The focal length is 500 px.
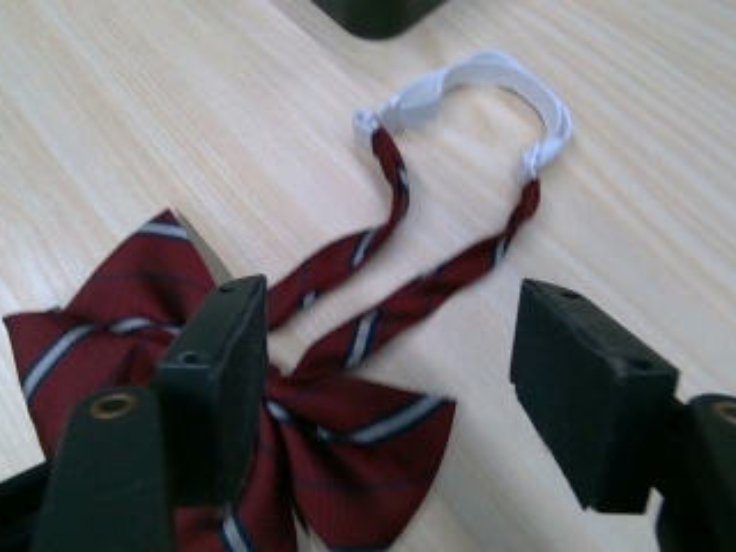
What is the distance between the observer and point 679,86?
207 mm

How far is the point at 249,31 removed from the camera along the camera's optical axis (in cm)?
20.6

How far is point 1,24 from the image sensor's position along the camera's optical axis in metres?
0.204

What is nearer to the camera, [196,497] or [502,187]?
[196,497]

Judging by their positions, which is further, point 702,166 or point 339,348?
point 702,166

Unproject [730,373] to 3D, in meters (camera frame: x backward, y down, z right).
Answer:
(-0.172, 0.033, 0.121)

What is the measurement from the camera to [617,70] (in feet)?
0.683

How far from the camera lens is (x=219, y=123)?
193 mm

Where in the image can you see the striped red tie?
(316, 424)

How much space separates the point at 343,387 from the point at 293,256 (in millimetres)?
52

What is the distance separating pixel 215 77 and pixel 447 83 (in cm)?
9.3

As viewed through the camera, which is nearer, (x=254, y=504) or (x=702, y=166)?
(x=254, y=504)

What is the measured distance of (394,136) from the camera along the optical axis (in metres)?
0.194

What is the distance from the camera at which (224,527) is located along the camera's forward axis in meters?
0.141

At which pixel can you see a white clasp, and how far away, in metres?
[417,104], 0.195 metres

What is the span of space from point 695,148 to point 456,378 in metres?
0.132

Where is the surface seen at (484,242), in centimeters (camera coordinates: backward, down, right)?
(-17.8, -1.2, 4.1)

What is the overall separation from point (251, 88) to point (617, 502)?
18.4 cm

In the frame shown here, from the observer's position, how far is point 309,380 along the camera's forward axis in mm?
153
